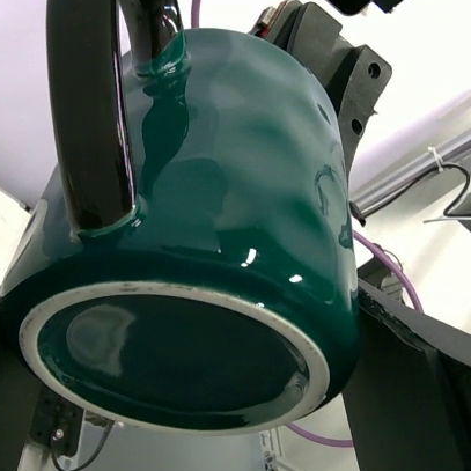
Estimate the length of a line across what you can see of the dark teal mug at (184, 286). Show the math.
Physical size ≈ 11.0 cm
Edges: (162, 428), (225, 30)
Apparent size = sqrt((225 - 162)^2 + (428 - 30)^2) = 403 px
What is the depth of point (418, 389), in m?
0.081
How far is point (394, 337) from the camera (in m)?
0.092
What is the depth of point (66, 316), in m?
0.093
